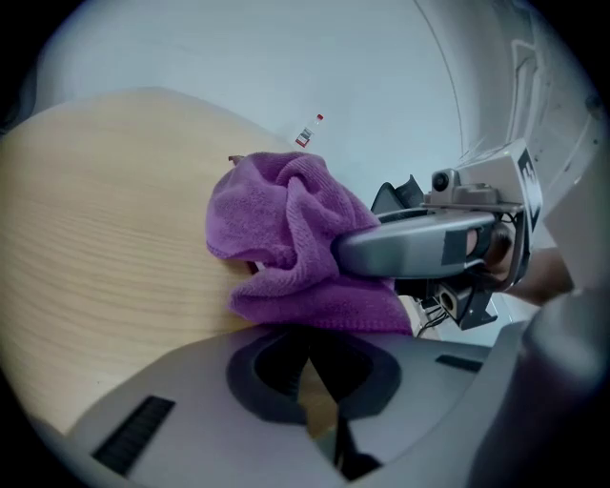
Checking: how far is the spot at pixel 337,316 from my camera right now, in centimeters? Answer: around 6.8 cm
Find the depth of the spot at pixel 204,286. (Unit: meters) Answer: around 0.088 m
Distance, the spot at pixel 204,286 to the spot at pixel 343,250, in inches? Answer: around 4.0 in
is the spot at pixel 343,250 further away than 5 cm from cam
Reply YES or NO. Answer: YES
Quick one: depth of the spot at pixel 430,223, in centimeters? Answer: around 7.6 cm
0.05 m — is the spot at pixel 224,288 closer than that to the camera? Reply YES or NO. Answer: NO
